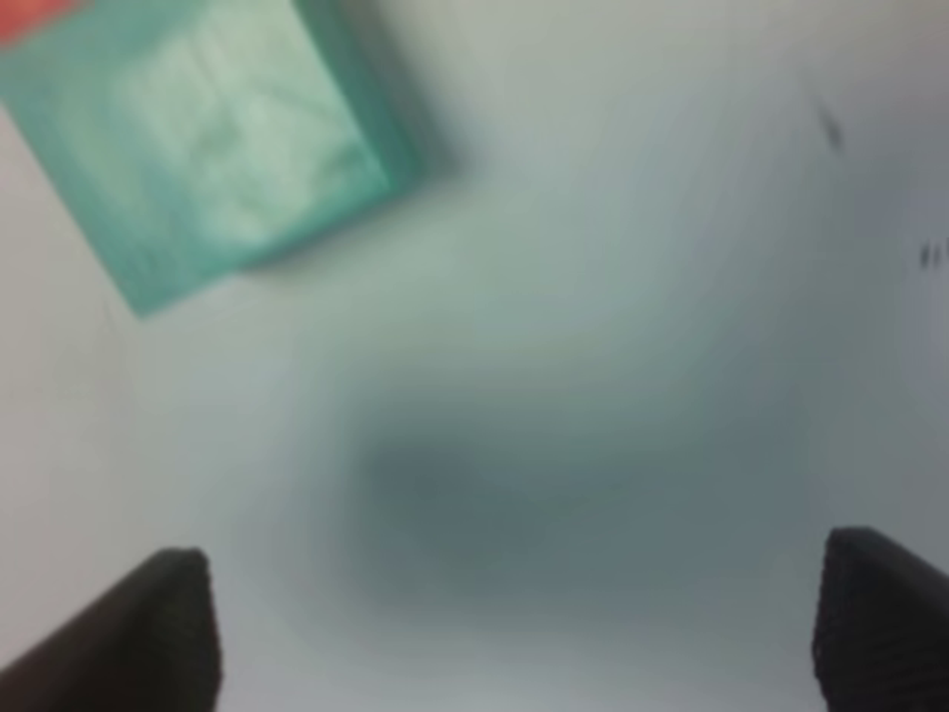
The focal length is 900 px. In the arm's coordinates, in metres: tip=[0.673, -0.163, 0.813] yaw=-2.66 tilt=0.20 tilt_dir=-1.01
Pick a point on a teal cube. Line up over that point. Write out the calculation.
Teal cube: pixel (208, 132)
Going straight down, the gripper lands at: (489, 504)
Error right in the image ≈ -0.041 m
Error up in the image ≈ 0.059 m
Image right, in the arm's axes = (cos(yaw), sin(yaw)) = (cos(-2.66), sin(-2.66)) = (-0.886, -0.463)
Image up, in the arm's axes = (-sin(yaw), cos(yaw)) = (0.463, -0.886)
Move = error right * image right + error up * image up = -0.041 * (-0.886, -0.463) + 0.059 * (0.463, -0.886) = (0.064, -0.033) m
New position = tip + move = (0.673, -0.163) + (0.064, -0.033) = (0.737, -0.196) m
Distance to move = sqrt(0.064^2 + (-0.033)^2) = 0.072 m
Lined up before the move (within 0.02 m)? 0.072 >= 0.02, so no
